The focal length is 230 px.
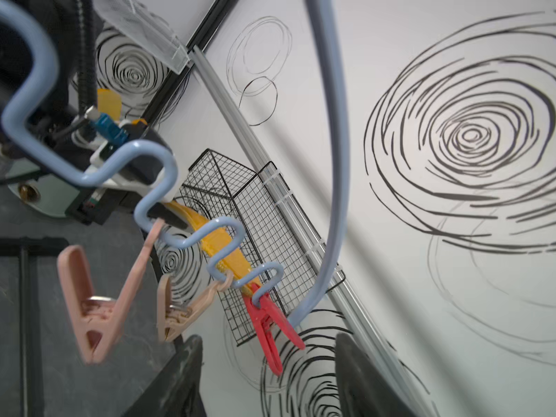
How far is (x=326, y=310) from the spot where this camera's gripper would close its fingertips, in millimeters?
375

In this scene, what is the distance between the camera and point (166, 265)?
0.646m

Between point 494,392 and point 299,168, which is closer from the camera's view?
point 494,392

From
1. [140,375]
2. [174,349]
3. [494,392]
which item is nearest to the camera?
[494,392]

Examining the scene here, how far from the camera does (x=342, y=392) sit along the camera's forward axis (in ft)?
0.280

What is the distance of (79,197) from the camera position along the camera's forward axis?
0.605ft

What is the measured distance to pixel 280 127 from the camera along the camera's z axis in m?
0.526

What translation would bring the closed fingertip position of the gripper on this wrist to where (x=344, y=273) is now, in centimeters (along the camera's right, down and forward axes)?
(11.1, 5.0, 29.4)

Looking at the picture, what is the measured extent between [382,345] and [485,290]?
6.03 inches

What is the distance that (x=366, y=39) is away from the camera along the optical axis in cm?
44.3

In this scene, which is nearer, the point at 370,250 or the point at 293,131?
the point at 370,250

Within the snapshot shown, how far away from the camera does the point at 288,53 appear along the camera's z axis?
53.9 centimetres

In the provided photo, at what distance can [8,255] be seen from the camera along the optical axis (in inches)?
15.37

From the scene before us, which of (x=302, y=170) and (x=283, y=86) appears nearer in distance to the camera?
(x=302, y=170)

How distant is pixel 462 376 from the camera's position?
326mm

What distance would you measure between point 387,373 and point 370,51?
505mm

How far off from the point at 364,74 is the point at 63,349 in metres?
0.692

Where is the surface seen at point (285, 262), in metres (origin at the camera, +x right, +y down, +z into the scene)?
(0.013, 0.101, 0.472)

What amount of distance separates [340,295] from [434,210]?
19.0cm

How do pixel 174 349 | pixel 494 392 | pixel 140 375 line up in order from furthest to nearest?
pixel 174 349, pixel 140 375, pixel 494 392

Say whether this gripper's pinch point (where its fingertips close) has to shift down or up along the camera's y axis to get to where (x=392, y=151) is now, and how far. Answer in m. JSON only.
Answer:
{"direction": "up", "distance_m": 0.139}

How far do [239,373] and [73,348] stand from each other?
0.312 meters

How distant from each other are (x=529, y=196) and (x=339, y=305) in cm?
28.4

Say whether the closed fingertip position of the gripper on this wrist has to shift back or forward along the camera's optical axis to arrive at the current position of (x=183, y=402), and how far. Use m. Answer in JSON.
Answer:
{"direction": "back", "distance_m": 0.024}

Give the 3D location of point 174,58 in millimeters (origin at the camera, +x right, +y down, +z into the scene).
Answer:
(-284, -382, 621)

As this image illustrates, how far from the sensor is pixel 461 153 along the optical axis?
0.350 meters

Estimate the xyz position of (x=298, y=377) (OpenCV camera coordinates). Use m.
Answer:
(0.038, 0.302, 0.450)
